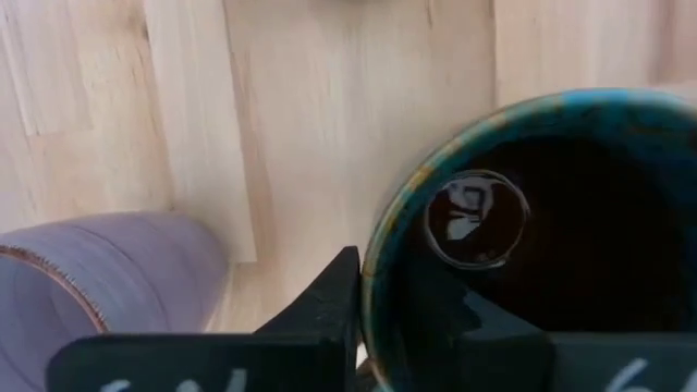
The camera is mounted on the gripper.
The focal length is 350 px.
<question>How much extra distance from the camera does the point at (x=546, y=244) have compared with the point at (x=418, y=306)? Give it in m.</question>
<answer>Something like 0.070 m.</answer>
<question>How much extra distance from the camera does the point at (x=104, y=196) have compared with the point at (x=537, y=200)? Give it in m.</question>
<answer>Something like 0.060 m.</answer>
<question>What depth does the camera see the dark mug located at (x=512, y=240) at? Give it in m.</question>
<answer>The camera is 0.166 m from the dark mug located at (x=512, y=240).</answer>
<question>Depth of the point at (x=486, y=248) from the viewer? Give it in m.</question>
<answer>I'd estimate 0.171 m.</answer>
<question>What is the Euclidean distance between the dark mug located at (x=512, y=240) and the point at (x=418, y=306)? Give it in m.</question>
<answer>Just about 0.107 m.</answer>
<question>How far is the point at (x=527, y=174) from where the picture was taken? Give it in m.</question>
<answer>It's roughly 0.158 m from the lens.</answer>
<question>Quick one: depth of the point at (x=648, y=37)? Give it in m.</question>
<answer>0.162 m.</answer>
